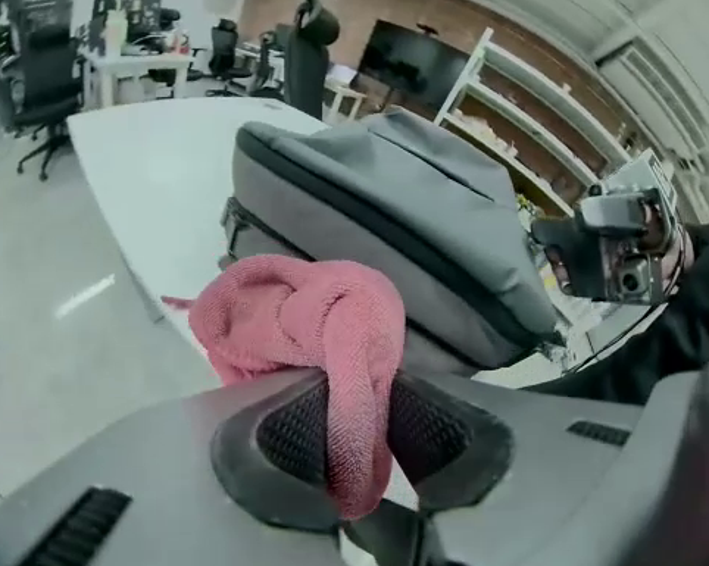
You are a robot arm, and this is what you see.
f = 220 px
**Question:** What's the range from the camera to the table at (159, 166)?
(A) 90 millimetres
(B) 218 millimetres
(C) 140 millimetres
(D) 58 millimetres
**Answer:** B

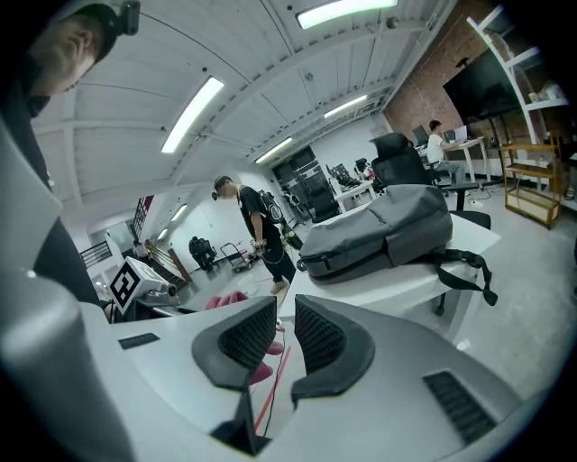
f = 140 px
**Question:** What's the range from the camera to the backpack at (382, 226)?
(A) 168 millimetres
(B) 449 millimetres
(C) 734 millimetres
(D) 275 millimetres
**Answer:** D

